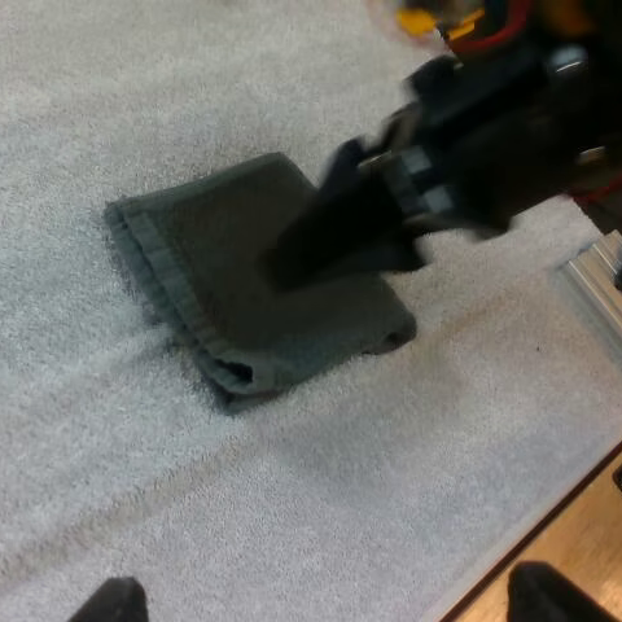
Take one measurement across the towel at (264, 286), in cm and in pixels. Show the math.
Actual span ≈ 13.5 cm
Edge pixels: (188, 184), (325, 368)
Span in the image = √((325 - 188)² + (368 - 184)²) = 229 px
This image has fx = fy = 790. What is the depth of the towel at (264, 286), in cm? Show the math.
Distance = focal length · actual span / span in the image = 790 · 13.5 / 229 = 46.6 cm
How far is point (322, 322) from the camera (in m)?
0.471
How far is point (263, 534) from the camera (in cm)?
40.2
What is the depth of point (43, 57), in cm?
45.3
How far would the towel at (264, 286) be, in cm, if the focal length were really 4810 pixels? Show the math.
Distance = focal length · actual span / span in the image = 4810 · 13.5 / 229 = 283.6 cm
